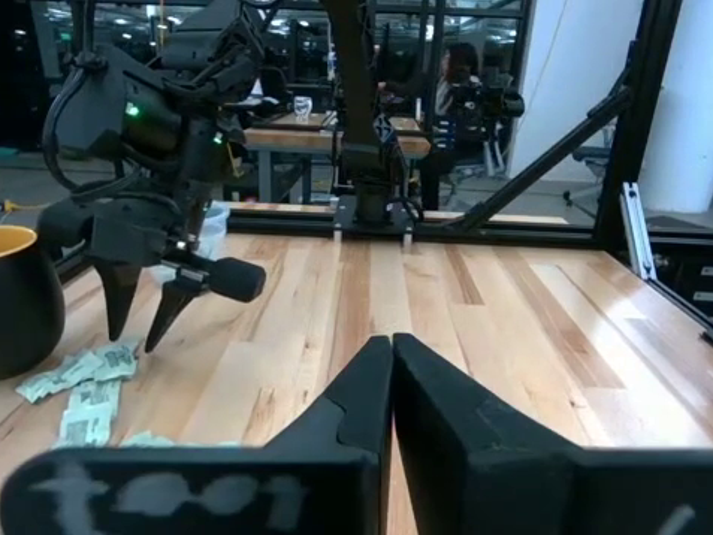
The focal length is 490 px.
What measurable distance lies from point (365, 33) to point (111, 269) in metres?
0.404

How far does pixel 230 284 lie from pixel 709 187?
5.085 m

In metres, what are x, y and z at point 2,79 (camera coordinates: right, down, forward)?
(-3.030, -1.604, 4.077)

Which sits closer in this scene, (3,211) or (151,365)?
(151,365)

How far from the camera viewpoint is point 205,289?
410 mm

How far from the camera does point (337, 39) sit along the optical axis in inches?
23.46

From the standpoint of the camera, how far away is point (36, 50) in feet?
13.340

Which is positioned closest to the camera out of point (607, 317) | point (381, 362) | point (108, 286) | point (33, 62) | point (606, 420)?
point (381, 362)

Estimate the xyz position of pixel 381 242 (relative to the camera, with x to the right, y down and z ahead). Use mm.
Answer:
(39, -38, 757)

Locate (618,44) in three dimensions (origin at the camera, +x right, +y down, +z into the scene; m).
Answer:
(2.282, -1.951, 4.223)

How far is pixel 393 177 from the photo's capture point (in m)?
0.733

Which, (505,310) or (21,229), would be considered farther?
(505,310)

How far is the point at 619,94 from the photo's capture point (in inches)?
27.97

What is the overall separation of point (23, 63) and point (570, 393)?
5099mm

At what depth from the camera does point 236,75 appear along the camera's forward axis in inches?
15.27

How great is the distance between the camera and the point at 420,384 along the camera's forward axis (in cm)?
7.9

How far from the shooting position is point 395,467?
326 millimetres

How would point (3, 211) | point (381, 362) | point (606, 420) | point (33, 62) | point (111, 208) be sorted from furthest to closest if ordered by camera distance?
point (33, 62) → point (3, 211) → point (606, 420) → point (111, 208) → point (381, 362)

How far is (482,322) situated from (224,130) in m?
0.328

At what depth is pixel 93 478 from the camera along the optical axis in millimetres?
34

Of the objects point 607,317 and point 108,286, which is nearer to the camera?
point 108,286

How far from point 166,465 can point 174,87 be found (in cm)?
38.0

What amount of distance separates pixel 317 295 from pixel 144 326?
0.627 feet
